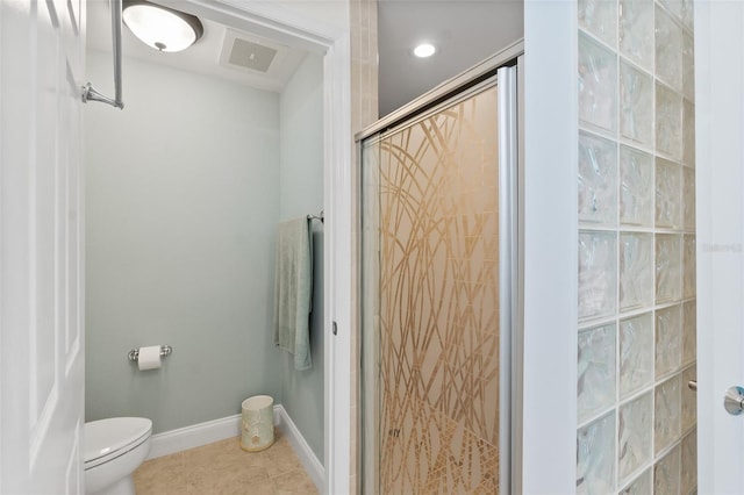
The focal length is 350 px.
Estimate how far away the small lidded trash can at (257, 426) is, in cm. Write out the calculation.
Edges: (256, 395), (258, 451)
Real span: about 34.4 cm
Apparent span = sqrt((258 - 256)^2 + (451 - 395)^2) = 56 px
Depth = focal length * real span / apparent span = 350 * 34.4 / 56 = 215.0 cm
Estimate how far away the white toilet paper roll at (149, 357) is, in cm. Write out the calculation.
Edges: (149, 346), (149, 370)
Real span: about 13.8 cm
Apparent span = 370 - 346 = 24 px
Depth = focal length * real span / apparent span = 350 * 13.8 / 24 = 201.2 cm
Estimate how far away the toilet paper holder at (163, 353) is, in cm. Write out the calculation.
Edges: (127, 356), (172, 349)
Real span: about 27.2 cm
Apparent span = sqrt((172 - 127)^2 + (356 - 349)^2) = 46 px
Depth = focal length * real span / apparent span = 350 * 27.2 / 46 = 207.0 cm
